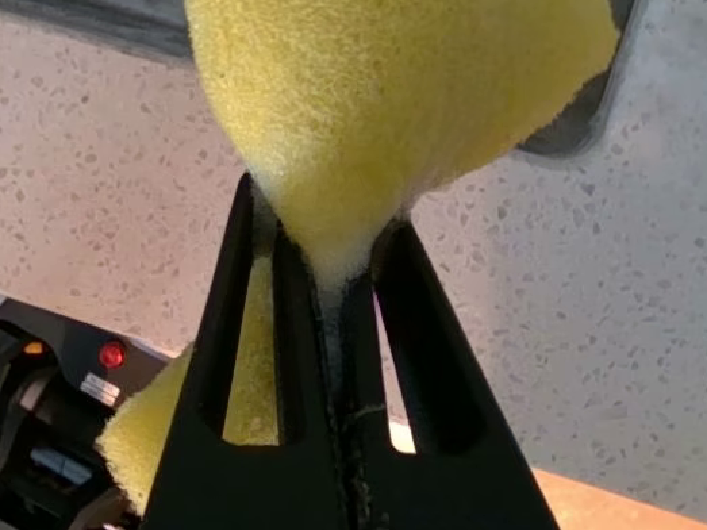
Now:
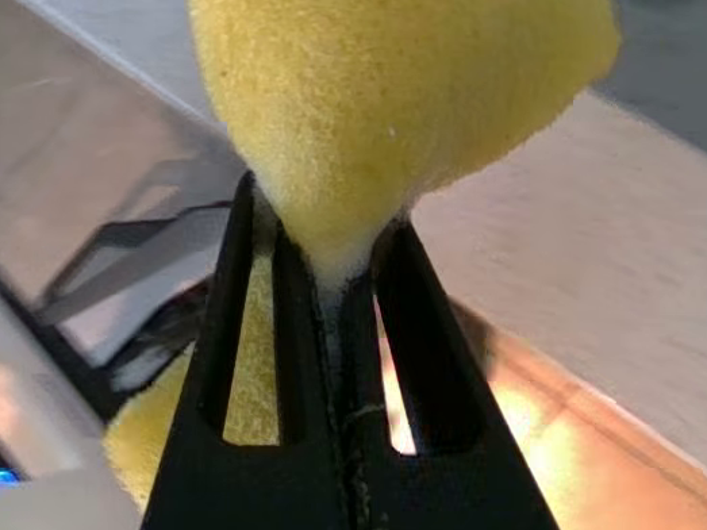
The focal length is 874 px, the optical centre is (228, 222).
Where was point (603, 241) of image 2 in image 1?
[187, 206]
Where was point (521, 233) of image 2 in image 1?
[105, 225]
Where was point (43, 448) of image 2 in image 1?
out of view
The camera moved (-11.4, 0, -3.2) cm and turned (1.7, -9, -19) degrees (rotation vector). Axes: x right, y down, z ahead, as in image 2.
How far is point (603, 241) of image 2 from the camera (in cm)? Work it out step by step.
Same point in image 1: (187, 206)
Lens distortion: small
Without the rotation = (187, 206) rotated by (-1.7, 9, 19) degrees = (325, 242)
Shift in x = 325 - 603 = -278 px
Pixels from centre = 325 - 228 = 97 px
Depth = (focal length * move right - pixels from centre * move ahead) / shift = (874 * (-11.4) - 97 * (-3.2)) / (-278) = (-9963.6 - (-310.4)) / (-278) = -9653.2 / (-278) = 34.7 cm
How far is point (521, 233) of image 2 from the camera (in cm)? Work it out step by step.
Same point in image 1: (105, 225)
Lens distortion: small
Without the rotation = (105, 225) rotated by (-1.7, 9, 19) degrees = (242, 233)
Shift in x = 242 - 521 = -279 px
Pixels from centre = 242 - 228 = 14 px
Depth = (focal length * move right - pixels from centre * move ahead) / shift = (874 * (-11.4) - 14 * (-3.2)) / (-279) = (-9963.6 - (-44.8)) / (-279) = -9918.8 / (-279) = 35.6 cm
